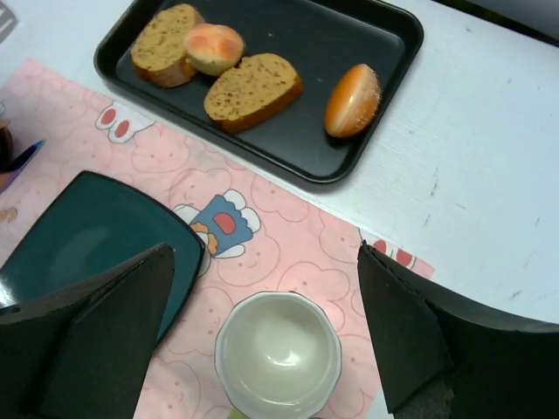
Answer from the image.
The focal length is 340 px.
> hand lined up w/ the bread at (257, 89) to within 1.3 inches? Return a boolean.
False
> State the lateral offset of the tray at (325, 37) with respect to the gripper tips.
It comes to 5.9 centimetres to the right.
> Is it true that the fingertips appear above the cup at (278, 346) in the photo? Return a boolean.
True.
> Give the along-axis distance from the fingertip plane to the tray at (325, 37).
Around 34.6 centimetres to go.
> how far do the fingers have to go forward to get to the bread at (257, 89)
About 26.2 centimetres, forward only.
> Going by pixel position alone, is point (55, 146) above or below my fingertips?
Point (55, 146) appears above the fingertips in the shot.
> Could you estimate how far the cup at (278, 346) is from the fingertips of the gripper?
I estimate 13.9 centimetres.
